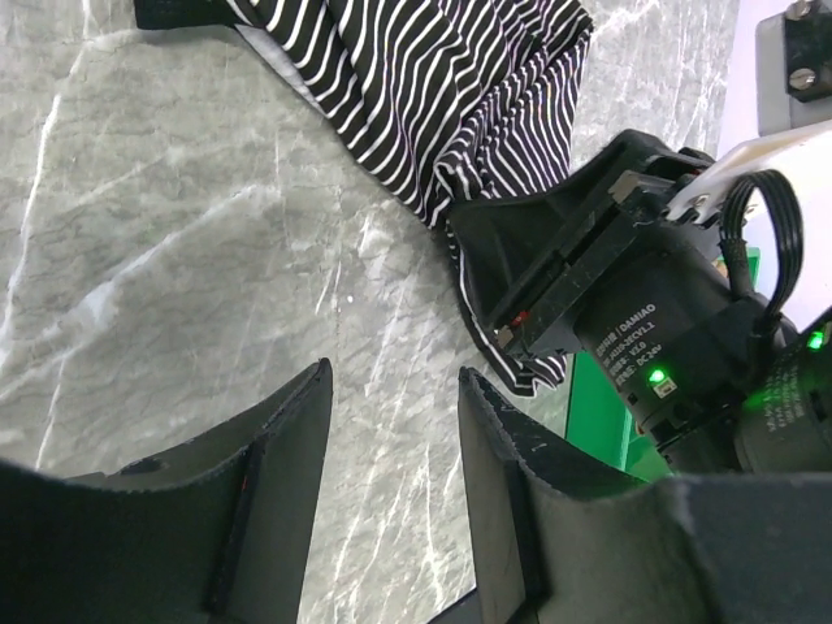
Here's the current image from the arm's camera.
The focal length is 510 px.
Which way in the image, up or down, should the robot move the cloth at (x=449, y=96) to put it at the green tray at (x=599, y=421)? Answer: Down.
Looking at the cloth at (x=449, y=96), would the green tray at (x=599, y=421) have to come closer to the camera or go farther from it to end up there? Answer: Closer.
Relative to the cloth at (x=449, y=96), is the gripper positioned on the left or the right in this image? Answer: Left.
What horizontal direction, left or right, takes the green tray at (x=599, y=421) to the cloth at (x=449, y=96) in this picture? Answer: Left.
